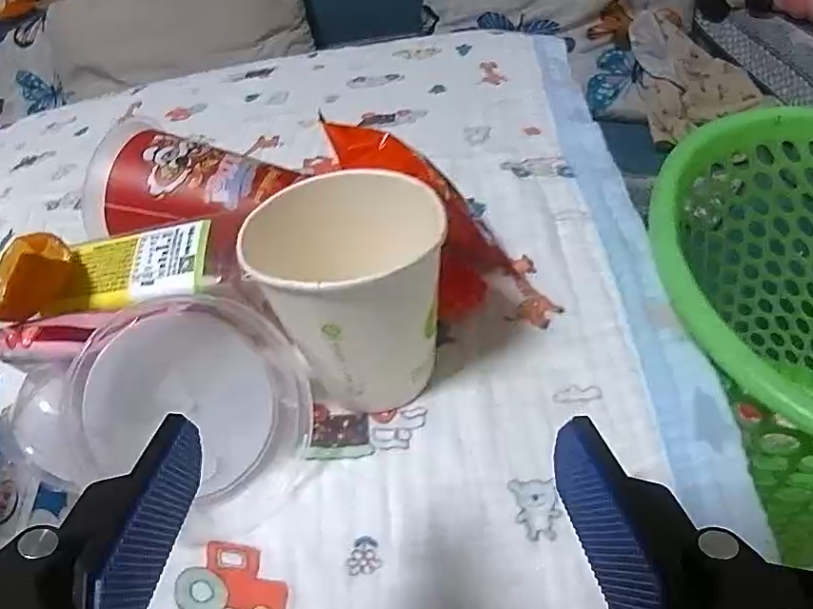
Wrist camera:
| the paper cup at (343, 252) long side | 4 inches |
